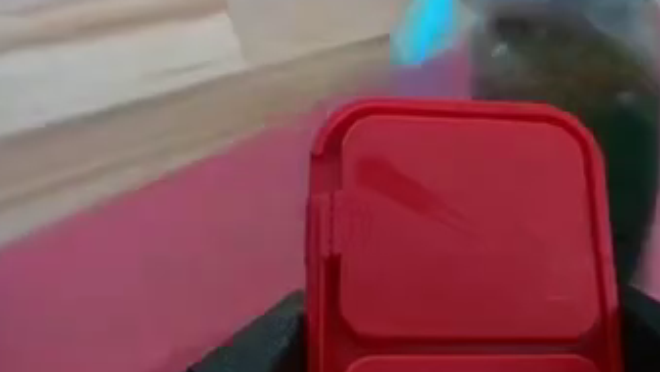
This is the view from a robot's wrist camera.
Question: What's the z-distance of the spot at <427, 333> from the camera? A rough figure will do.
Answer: 0.09 metres

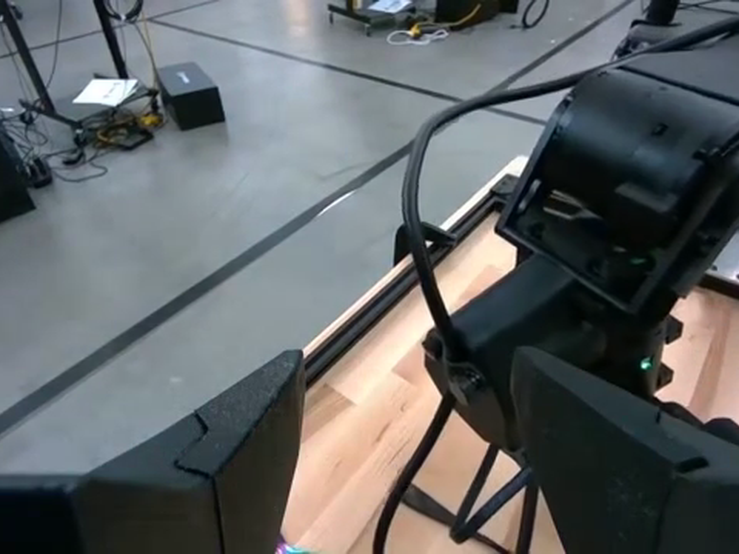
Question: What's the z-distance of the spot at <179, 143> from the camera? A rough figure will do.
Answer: 2.90 metres

